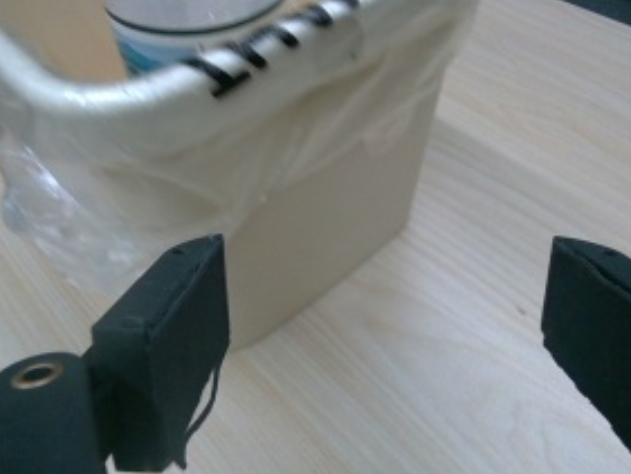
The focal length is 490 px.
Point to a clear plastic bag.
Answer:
[57,219]

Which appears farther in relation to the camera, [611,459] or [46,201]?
[611,459]

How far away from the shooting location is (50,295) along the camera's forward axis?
0.25m

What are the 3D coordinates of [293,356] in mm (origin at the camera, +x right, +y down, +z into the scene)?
(-10, 55, 227)

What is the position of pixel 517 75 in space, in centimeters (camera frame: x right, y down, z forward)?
(15.1, -12.1, 35.5)

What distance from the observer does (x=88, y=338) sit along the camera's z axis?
23.7cm

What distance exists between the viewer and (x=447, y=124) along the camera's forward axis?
0.32m

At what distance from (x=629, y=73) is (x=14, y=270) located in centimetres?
43.0

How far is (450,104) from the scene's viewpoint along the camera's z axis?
33.6 cm

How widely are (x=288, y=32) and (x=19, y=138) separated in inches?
2.92

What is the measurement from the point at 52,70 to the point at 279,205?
8.1cm

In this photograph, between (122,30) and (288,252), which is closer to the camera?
(122,30)

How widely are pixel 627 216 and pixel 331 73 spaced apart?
22.3 cm

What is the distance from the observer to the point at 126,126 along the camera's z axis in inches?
4.42

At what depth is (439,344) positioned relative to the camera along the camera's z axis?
0.23 metres

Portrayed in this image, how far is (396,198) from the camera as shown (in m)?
0.24

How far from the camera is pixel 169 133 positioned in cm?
11.4

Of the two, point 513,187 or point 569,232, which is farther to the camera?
point 513,187
